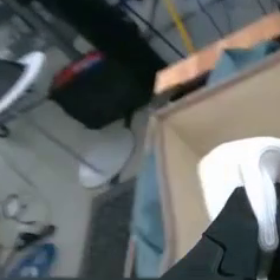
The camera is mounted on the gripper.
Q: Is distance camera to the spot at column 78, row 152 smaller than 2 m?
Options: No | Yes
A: No
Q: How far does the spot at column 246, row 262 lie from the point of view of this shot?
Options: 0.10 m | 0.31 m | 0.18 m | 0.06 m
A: 0.06 m
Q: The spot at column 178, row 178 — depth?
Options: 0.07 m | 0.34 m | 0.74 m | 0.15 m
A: 0.34 m
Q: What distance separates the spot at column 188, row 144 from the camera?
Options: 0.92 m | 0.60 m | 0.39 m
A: 0.39 m
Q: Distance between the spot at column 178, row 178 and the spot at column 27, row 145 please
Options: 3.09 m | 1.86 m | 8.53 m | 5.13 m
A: 3.09 m
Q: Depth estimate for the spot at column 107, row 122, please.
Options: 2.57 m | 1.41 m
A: 2.57 m
